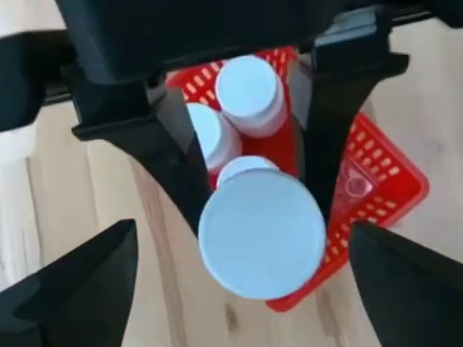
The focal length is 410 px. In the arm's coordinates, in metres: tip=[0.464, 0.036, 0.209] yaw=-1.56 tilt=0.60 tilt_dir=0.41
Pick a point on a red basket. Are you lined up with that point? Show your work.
Red basket: pixel (376, 181)
Spot straight below the gripper: (249, 238)
Offset right in the picture ≈ 0.055 m
Offset up in the picture ≈ 0.038 m
Picture right, in the arm's axes = (cos(yaw), sin(yaw)) = (cos(-1.56), sin(-1.56)) = (0.011, -1.000)
Picture up, in the arm's axes = (-sin(yaw), cos(yaw)) = (1.000, 0.011)
Move = offset right * picture right + offset up * picture up = 0.055 * (0.011, -1.000) + 0.038 * (1.000, 0.011) = (0.039, -0.055) m
New position = tip + move = (0.464, 0.036) + (0.039, -0.055) = (0.503, -0.019) m
Length of the move = sqrt(0.039^2 + (-0.055)^2) = 0.067 m
Lined up (within 0.02 m)? 0.067 >= 0.02, so no
